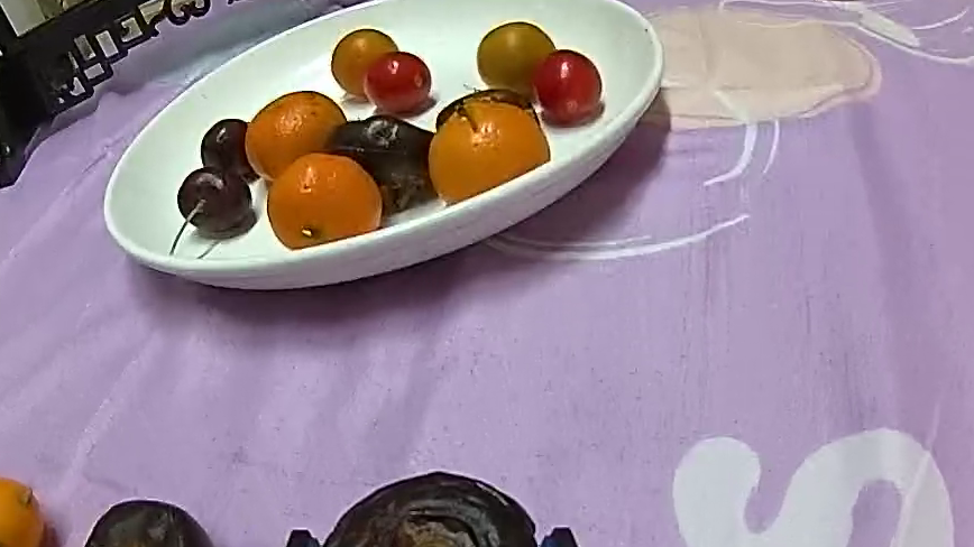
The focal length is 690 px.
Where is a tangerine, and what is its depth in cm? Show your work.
Location: (323, 197)
Edge pixels: (266, 211), (376, 183)
Apparent size = √((376 − 266)² + (211 − 183)²) = 114 px
Actual size ≈ 3.9 cm
Distance = focal length × actual size ÷ apparent size = 690 × 3.9 ÷ 114 = 23.6 cm
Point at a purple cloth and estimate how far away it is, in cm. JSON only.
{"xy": [897, 258], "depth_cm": 18.4}
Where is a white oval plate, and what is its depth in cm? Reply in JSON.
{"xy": [442, 25], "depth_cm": 35.9}
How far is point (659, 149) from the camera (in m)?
0.26
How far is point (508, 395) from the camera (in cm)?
19.3
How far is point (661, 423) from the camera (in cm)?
17.4
